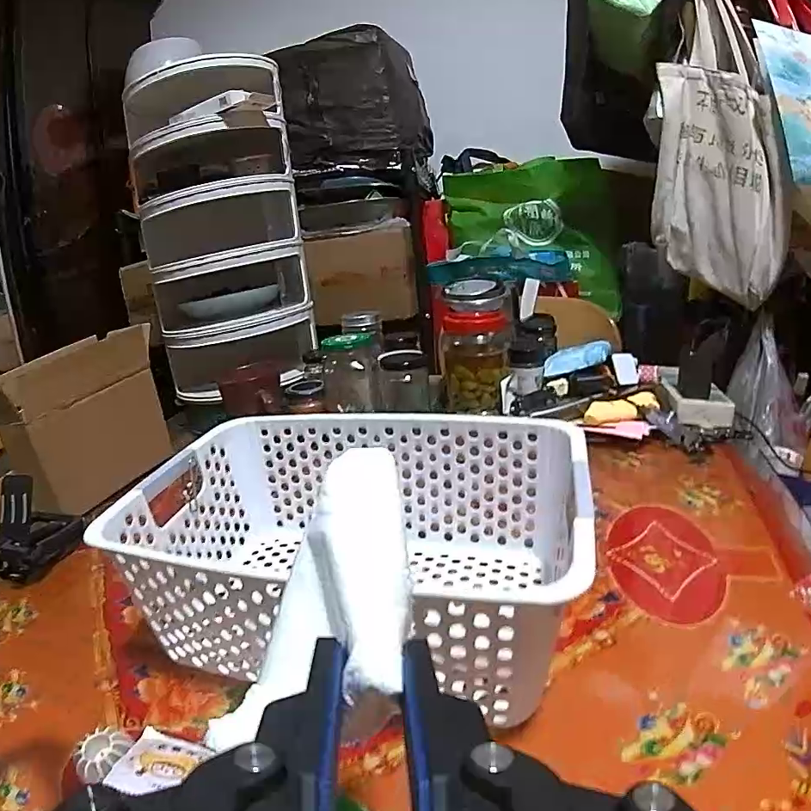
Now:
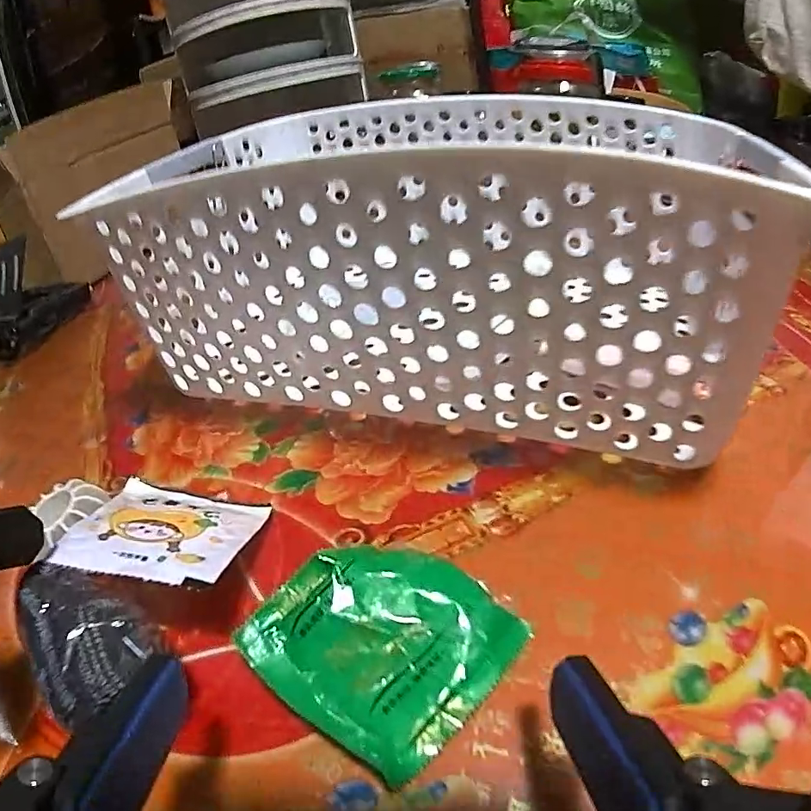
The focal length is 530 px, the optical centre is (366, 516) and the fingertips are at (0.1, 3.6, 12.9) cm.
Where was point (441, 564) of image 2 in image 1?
[343, 796]
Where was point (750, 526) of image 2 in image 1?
[554, 760]
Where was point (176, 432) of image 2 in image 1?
[170, 688]
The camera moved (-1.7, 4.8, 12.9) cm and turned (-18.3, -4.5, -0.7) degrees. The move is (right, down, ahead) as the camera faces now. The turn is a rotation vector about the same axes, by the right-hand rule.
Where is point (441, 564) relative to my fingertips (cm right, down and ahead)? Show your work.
Match in image 1: (343, 796)
Lens distortion: too large to triangulate
Depth by eye ~ 16.2 cm
Right of the camera = (x - centre x) * depth / focal length = (441 - 366) * 16.2 / 530 = 2.3 cm
Down from the camera = (y - centre y) * depth / focal length = (564 - 516) * 16.2 / 530 = 1.5 cm
Offset = (right, down, depth) - fingertips = (2.3, 1.5, 16.2) - (0.1, 3.6, 12.9) = (2.2, -2.1, 3.3) cm
If I closed now, would that point be between the fingertips? no
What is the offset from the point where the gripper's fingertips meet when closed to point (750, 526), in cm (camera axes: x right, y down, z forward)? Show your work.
Match in image 1: (554, 760)
Lens distortion: too large to triangulate
Depth by eye ~ 16.6 cm
Right of the camera ~ 14.9 cm
Down from the camera ~ 0.4 cm
Offset = (right, down, depth) - fingertips = (14.9, 0.4, 16.6) - (0.1, 3.6, 12.9) = (14.8, -3.2, 3.7) cm
If I closed now, would that point be between the fingertips? no
